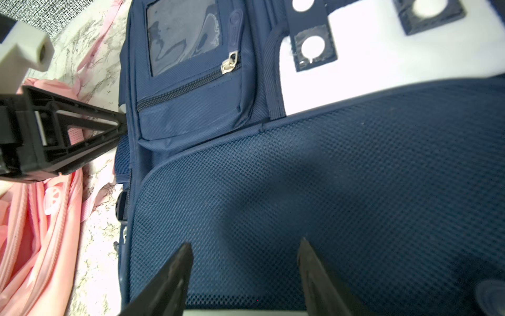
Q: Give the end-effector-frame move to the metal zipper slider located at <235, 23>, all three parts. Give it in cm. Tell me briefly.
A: 1.1 cm left, 11.2 cm up and 10.7 cm forward, gripper frame.
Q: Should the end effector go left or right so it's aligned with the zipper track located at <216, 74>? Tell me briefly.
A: Hmm, left.
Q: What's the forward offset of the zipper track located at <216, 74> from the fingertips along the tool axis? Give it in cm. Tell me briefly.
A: I'd say 9.1 cm.
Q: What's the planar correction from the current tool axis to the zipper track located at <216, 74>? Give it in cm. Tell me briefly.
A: Move 2.6 cm left and 7.8 cm up.
